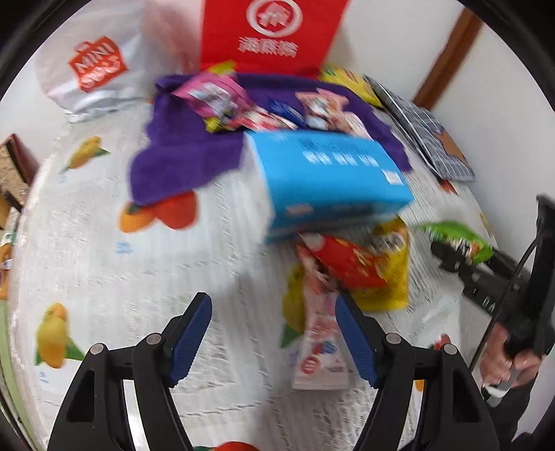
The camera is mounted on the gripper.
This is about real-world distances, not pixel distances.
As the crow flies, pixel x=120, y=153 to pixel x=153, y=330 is 8.4 in.
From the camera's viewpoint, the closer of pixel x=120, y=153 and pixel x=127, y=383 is pixel x=127, y=383.
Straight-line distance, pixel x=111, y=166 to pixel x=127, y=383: 9.1 in.
